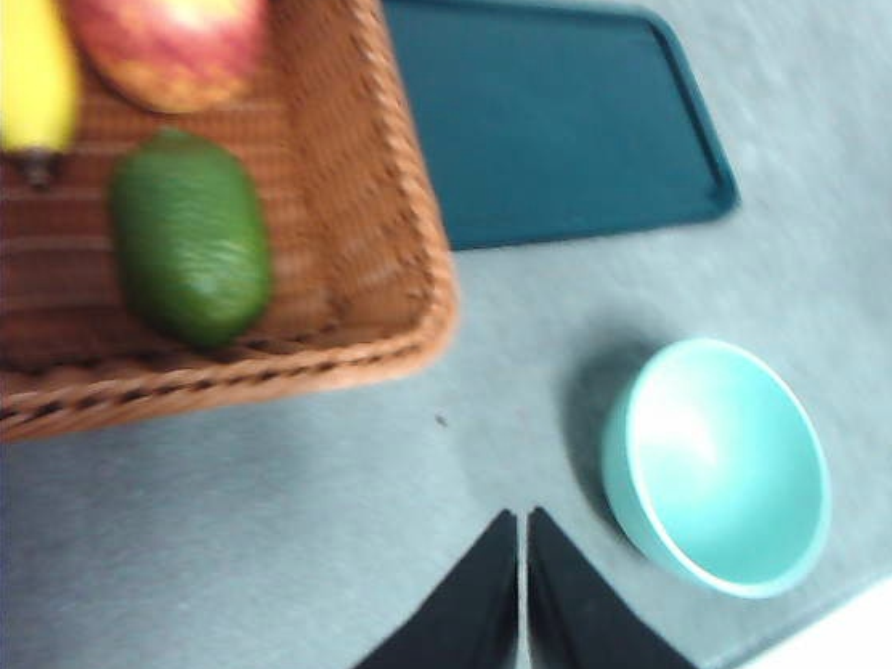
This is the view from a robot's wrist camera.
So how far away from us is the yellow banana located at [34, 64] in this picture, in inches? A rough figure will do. I'd say 10 in.
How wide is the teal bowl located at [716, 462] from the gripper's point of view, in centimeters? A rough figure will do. Roughly 12 cm.
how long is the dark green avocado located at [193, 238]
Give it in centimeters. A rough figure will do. I make the dark green avocado located at [193, 238] about 8 cm.
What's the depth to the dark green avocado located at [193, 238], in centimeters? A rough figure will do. Close to 25 cm.
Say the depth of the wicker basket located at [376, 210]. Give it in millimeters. Approximately 312 mm.
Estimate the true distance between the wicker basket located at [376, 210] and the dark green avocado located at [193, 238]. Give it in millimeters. It comes to 82 mm.
